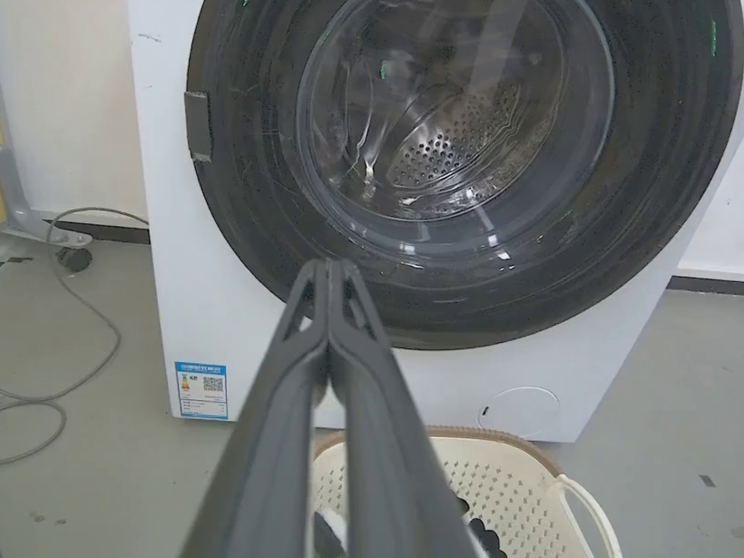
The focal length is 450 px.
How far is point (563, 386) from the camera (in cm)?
61.4
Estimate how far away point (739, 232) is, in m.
1.076
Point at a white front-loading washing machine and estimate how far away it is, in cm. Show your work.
Location: (448, 104)
Endpoints: (146, 186), (715, 186)
Span in pixels = 715 - 146 = 569 px
Real span ≈ 56.5 cm
Depth = focal length · real span / span in pixels = 450 · 56.5 / 569 = 44.7 cm
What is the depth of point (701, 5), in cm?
34.2
